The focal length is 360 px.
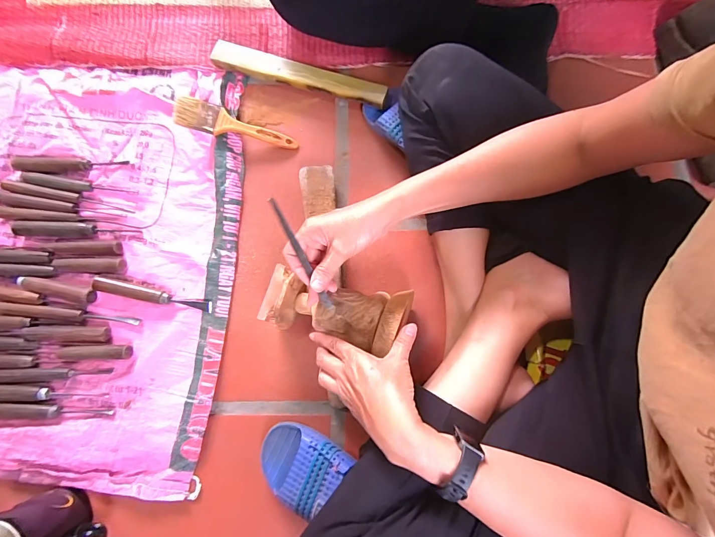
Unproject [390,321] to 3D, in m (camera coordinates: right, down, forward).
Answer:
(0.039, 0.062, 0.413)

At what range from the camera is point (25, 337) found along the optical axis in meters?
0.496

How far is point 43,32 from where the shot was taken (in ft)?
1.924

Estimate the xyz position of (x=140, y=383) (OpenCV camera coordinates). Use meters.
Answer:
(-0.299, 0.158, 0.489)

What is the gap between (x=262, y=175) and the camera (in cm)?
55.2

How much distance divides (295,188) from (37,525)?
0.513 m

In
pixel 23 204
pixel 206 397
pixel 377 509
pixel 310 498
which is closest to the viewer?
pixel 377 509

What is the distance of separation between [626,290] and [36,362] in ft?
2.436

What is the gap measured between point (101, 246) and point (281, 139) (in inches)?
12.14

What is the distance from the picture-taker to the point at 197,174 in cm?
54.7

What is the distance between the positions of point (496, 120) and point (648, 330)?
0.899ft

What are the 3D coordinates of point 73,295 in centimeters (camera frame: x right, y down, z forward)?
(-40.6, 3.9, 50.7)

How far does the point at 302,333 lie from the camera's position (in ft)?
1.661

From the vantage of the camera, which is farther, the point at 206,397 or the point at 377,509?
the point at 206,397

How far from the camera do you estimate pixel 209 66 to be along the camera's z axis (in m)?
0.577

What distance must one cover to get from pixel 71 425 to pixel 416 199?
0.536 meters

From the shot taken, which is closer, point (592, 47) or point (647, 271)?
point (647, 271)

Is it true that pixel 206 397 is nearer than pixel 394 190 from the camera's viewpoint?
No

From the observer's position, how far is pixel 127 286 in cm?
50.0

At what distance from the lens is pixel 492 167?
376mm

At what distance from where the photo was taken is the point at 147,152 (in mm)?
550

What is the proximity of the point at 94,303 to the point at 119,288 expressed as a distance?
50 mm

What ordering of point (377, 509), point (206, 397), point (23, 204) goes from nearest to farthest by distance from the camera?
point (377, 509), point (206, 397), point (23, 204)
